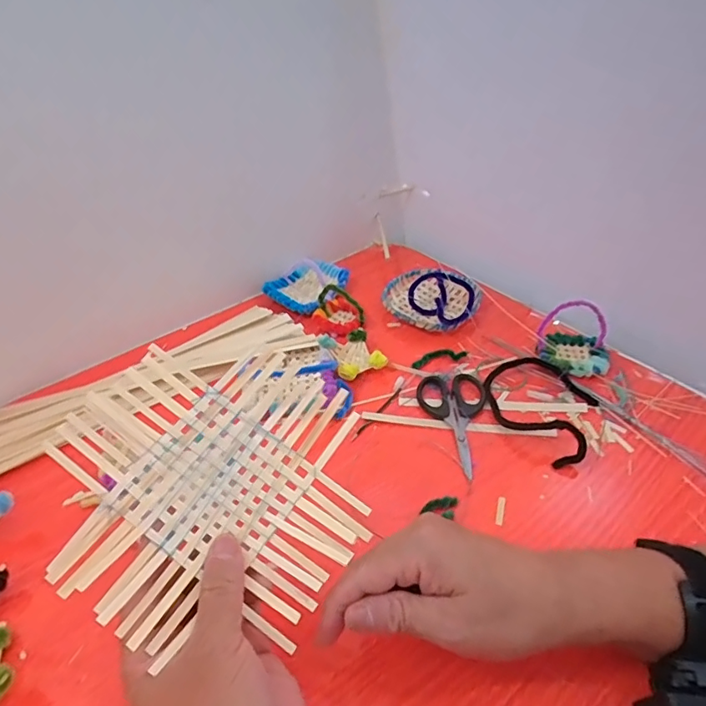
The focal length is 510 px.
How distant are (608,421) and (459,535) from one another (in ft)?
0.84

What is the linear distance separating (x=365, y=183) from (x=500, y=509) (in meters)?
0.46

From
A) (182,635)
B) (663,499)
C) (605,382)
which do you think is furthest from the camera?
(605,382)

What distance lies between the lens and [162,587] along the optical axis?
0.26m

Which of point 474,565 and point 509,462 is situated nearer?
point 474,565

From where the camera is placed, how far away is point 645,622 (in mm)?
263

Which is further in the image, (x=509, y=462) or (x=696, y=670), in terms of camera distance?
(x=509, y=462)

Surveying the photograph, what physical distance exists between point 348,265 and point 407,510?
0.39 meters

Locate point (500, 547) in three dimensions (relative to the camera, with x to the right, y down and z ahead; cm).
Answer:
(8.1, 10.7, 28.2)

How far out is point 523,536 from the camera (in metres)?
0.38

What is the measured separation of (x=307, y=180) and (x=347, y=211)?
70 mm

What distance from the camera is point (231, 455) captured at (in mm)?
306

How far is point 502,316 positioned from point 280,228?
1.118 ft

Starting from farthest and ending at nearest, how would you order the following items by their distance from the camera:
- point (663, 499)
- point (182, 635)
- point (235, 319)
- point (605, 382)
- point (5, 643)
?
point (235, 319) > point (605, 382) > point (663, 499) > point (5, 643) > point (182, 635)

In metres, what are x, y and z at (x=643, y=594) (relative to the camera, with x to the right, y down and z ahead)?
(0.151, 0.126, 0.267)

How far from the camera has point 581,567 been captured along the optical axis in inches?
11.03

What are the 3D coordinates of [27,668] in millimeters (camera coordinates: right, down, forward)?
(-209, 203, 329)

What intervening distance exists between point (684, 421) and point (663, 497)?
0.319 feet

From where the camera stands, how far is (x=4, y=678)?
29.7 cm

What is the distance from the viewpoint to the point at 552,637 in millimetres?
261

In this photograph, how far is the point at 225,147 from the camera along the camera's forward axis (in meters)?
0.65

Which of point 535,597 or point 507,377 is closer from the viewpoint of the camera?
point 535,597

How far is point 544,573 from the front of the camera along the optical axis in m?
0.27
